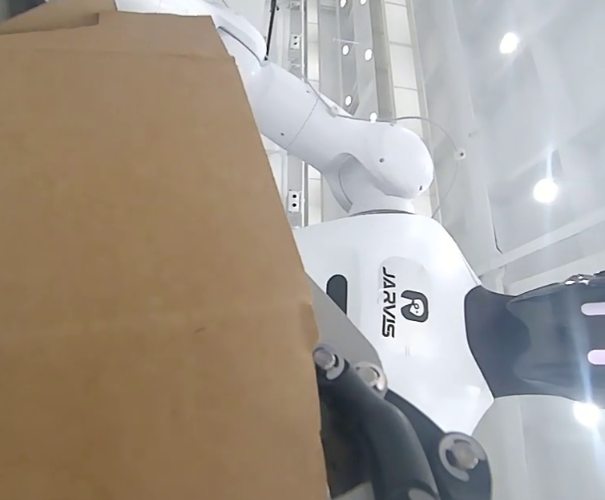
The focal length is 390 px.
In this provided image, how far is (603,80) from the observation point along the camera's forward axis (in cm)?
399.6

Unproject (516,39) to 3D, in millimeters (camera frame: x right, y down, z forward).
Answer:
(2613, -2562, 4791)

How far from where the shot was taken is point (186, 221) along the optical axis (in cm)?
6.5

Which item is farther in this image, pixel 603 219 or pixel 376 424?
pixel 603 219

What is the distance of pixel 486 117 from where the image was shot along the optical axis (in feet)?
16.631

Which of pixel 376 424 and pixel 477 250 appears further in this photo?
pixel 477 250

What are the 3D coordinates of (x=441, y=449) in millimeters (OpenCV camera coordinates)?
(27, 38, 73)

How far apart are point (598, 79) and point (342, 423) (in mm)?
5305

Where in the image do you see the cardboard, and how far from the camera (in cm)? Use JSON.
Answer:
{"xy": [67, 282], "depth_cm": 5.2}

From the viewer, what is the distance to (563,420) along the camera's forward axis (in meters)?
3.901

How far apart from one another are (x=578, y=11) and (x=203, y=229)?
18.872 ft

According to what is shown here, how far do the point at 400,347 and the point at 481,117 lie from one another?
5.545m

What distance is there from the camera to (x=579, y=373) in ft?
1.370

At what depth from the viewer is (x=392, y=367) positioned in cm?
37.1

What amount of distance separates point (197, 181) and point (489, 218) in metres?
5.473

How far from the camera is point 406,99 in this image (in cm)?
580.2

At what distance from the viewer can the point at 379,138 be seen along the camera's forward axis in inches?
20.97

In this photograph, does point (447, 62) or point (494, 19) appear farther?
point (447, 62)
